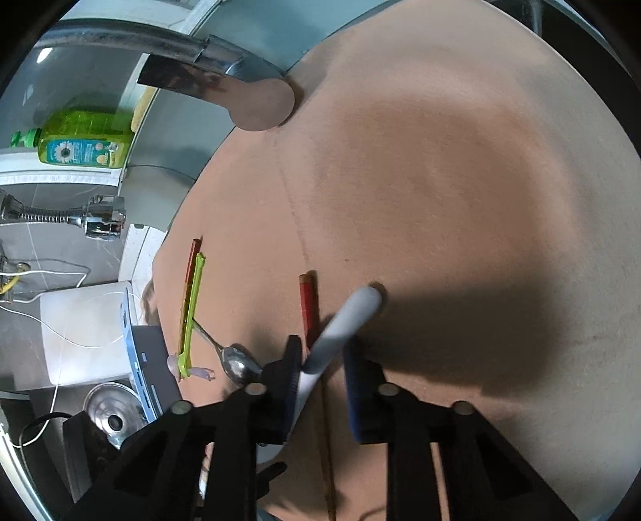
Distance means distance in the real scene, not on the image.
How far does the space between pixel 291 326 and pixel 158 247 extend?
1.338 ft

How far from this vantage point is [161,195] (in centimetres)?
29.1

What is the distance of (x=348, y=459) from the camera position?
0.128m

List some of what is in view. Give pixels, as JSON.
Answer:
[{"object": "sink drain", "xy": [112, 417]}, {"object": "green detergent bottle", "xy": [80, 140]}, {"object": "white box", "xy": [83, 332]}]

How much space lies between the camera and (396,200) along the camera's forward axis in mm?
105

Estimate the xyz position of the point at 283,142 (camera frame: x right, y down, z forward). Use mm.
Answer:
(-25, -91, 146)

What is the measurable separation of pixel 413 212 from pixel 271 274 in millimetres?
95

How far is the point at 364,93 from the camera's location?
0.355 ft

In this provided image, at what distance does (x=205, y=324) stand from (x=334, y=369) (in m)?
0.151

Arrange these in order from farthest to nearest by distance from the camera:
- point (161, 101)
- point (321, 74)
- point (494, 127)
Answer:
point (161, 101) > point (321, 74) > point (494, 127)

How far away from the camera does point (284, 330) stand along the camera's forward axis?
153 millimetres

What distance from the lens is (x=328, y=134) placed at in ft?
0.410

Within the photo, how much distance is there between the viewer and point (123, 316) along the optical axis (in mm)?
379

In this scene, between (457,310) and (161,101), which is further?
(161,101)

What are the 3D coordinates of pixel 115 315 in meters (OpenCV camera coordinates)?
(-0.622, 0.112, 0.546)

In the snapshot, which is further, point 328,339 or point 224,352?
point 224,352

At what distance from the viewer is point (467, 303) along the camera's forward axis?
8.9 cm

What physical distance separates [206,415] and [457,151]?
0.142 m
